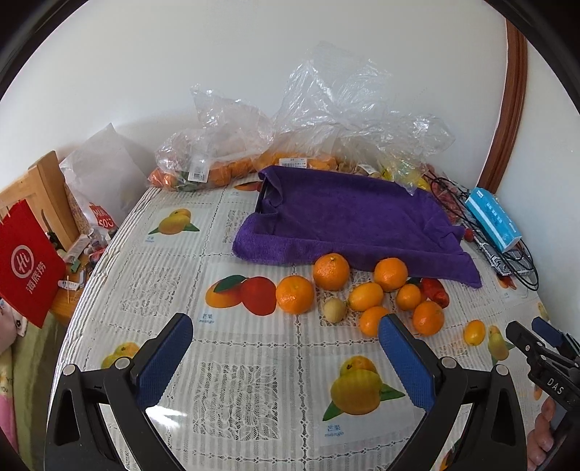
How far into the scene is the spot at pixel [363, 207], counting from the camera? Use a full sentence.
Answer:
Measured from the camera, the spot at pixel [363, 207] is 38.3 centimeters away.
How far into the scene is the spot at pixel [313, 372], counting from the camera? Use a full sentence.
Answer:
Measured from the camera, the spot at pixel [313, 372] is 19.0 centimeters away.
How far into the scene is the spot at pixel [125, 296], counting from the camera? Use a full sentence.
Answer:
Measured from the camera, the spot at pixel [125, 296] is 22.6 centimeters away.
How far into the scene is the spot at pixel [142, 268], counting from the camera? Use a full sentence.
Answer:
Measured from the camera, the spot at pixel [142, 268] is 26.1 centimeters away.
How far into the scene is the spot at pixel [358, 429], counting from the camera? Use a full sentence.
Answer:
Measured from the camera, the spot at pixel [358, 429] is 14.5 centimeters away.
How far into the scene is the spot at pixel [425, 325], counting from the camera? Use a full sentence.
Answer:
Measured from the camera, the spot at pixel [425, 325] is 20.5 centimeters away.
